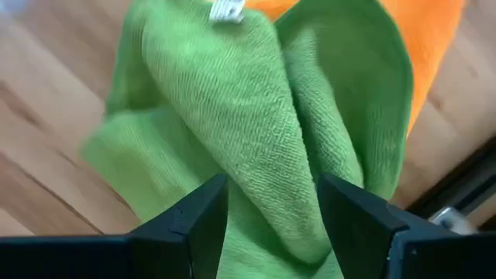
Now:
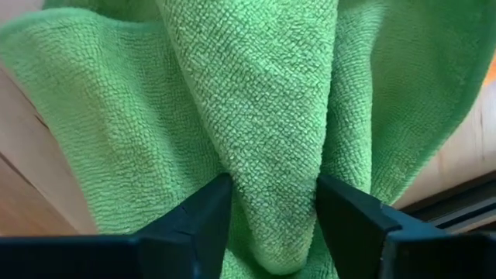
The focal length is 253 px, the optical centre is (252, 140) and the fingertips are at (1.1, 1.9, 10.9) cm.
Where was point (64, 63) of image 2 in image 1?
[121, 150]
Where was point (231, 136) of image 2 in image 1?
[231, 158]
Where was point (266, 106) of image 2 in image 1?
[247, 128]
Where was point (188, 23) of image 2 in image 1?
[182, 95]
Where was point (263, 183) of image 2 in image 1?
[265, 184]
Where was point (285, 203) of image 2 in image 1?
[286, 192]
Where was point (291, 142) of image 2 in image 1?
[273, 147]
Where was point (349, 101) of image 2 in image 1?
[311, 102]
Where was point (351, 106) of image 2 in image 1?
[313, 106]
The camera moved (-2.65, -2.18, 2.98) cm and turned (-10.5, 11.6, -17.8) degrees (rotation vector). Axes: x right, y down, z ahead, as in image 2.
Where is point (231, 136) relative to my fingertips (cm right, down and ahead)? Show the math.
Match in image 1: (231, 158)
Lens distortion: small
With the camera's turn undone = (231, 158) rotated by (10.5, -11.6, 17.8) degrees = (181, 96)
Shift in x = 181 − 231 = -50 px
Pixels from centre = 181 − 252 = -71 px
Depth = (focal length × move right − pixels from centre × move ahead) ÷ shift = (253 × (-2.65) − (-71) × 2.98) ÷ (-50) = (-670.45 − (-211.58)) ÷ (-50) = -458.87 ÷ (-50) = 9.2 cm
Right of the camera = (x − centre x) × depth ÷ focal length = (231 − 252) × 9.2 ÷ 253 = -0.8 cm
Down from the camera = (y − centre y) × depth ÷ focal length = (136 − 140) × 9.2 ÷ 253 = -0.1 cm
From the fingertips = (right, down, depth) − fingertips = (-0.8, -0.1, 9.2) − (1.1, 1.9, 10.9) = (-1.9, -2.0, -1.7) cm
Would closing now pinch that exact spot? no
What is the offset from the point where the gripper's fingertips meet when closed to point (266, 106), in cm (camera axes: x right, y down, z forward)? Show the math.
Match in image 1: (247, 128)
Lens distortion: small
With the camera's turn undone = (247, 128) rotated by (10.5, -11.6, 17.8) degrees = (206, 71)
Shift in x = 206 − 266 = -60 px
Pixels from centre = 206 − 252 = -46 px
Depth = (focal length × move right − pixels from centre × move ahead) ÷ shift = (253 × (-2.65) − (-46) × 2.98) ÷ (-60) = (-670.45 − (-137.08)) ÷ (-60) = -533.37 ÷ (-60) = 8.9 cm
Right of the camera = (x − centre x) × depth ÷ focal length = (266 − 252) × 8.9 ÷ 253 = 0.5 cm
Down from the camera = (y − centre y) × depth ÷ focal length = (106 − 140) × 8.9 ÷ 253 = -1.2 cm
From the fingertips = (right, down, depth) − fingertips = (0.5, -1.2, 8.9) − (1.1, 1.9, 10.9) = (-0.6, -3.1, -2.0) cm
Would closing now pinch that exact spot? no
